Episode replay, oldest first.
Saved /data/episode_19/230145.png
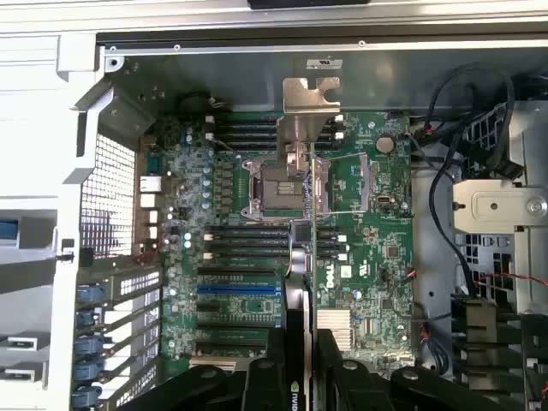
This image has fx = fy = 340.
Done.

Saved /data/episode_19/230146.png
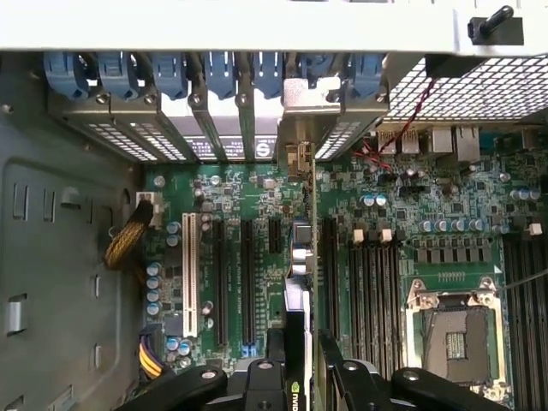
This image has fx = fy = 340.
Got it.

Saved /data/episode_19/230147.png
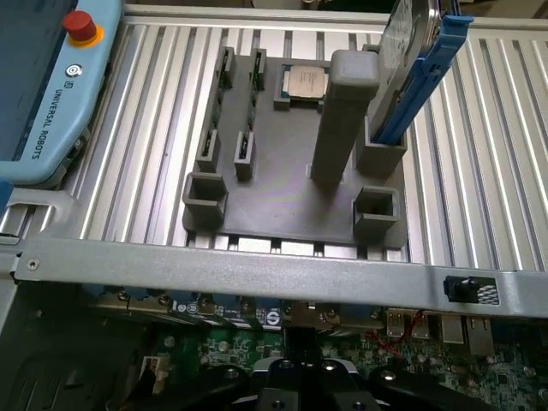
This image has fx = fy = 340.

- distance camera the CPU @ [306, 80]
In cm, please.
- 36.7 cm
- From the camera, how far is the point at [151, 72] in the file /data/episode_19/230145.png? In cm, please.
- 29.4 cm
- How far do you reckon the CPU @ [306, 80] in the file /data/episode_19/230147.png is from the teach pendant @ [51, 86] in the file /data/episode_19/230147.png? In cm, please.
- 26.2 cm
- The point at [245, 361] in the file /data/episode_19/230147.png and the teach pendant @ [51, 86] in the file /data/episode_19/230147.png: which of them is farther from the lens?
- the teach pendant @ [51, 86] in the file /data/episode_19/230147.png
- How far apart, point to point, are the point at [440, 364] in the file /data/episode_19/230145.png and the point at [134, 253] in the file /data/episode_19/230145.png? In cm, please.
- 34.8 cm
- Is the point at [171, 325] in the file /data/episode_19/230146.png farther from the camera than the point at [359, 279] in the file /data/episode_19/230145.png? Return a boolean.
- false
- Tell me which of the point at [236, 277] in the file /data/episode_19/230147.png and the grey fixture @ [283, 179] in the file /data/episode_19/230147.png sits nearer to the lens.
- the point at [236, 277] in the file /data/episode_19/230147.png
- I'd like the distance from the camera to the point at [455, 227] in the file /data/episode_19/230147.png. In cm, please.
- 31.9 cm
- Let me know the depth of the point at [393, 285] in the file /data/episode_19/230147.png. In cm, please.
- 12.5 cm
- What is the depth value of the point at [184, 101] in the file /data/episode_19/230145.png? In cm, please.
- 36.5 cm
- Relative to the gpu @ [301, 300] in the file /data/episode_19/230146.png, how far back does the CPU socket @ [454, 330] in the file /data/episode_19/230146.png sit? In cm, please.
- 12.6 cm
